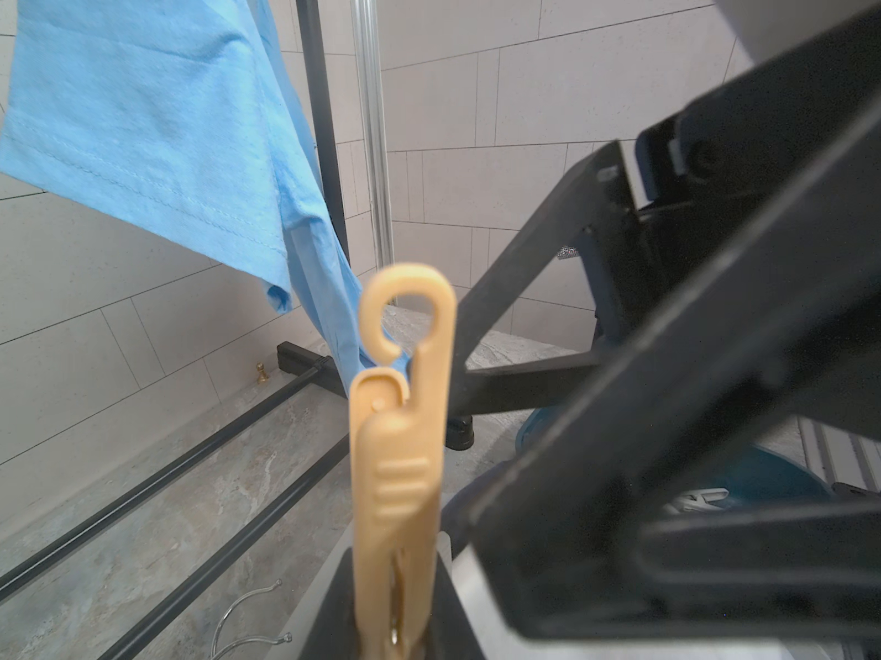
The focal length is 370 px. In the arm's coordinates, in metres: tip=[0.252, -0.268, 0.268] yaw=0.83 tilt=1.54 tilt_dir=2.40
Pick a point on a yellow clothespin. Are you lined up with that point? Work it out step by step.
Yellow clothespin: at (408, 509)
Where the gripper would land if lowered vertically: (391, 557)
Offset right in the picture: about 0.006 m
Offset up in the picture: about -0.016 m, after correcting for the viewing angle (in raw pixels, the point is above the landing spot)
Picture right, in the arm's axes = (cos(yaw), sin(yaw)) = (cos(0.83), sin(0.83)) = (0.675, 0.738)
Picture up, in the arm's axes = (-sin(yaw), cos(yaw)) = (-0.738, 0.675)
Move = offset right * picture right + offset up * picture up = 0.006 * (0.675, 0.738) + (-0.016) * (-0.738, 0.675) = (0.016, -0.006) m
Target = tip + move = (0.252, -0.268) + (0.016, -0.006) = (0.268, -0.274) m
Distance to move = sqrt(0.016^2 + (-0.006)^2) = 0.017 m
Lined up (within 0.02 m)? 0.017 < 0.02, so yes
